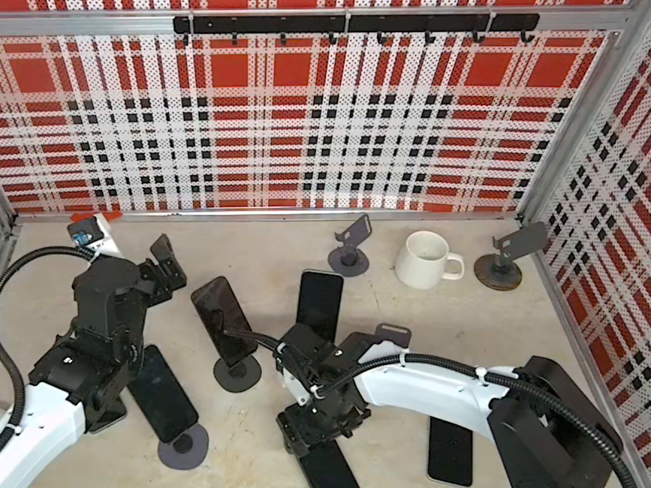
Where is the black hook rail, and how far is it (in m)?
(476, 24), 0.897 m
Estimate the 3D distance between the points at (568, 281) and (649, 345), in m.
0.248
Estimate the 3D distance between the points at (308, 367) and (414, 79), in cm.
62.1
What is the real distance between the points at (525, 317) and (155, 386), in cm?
72.0
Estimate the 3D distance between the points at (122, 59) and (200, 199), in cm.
37.3
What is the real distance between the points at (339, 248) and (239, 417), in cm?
39.6
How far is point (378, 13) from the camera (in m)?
0.894
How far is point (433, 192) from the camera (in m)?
1.249
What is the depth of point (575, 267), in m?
1.110
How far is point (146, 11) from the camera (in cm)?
91.4
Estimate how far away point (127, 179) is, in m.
1.217
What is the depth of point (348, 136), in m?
1.139
